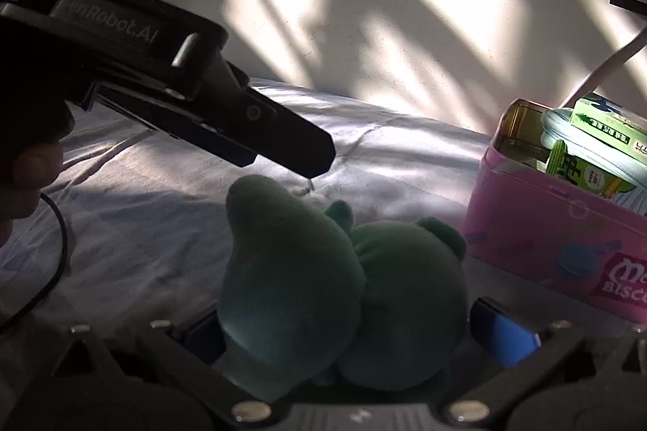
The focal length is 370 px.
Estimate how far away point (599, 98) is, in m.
0.327
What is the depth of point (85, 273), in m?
0.173
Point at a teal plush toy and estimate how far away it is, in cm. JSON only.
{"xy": [319, 296], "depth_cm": 11.6}
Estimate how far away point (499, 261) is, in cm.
22.8
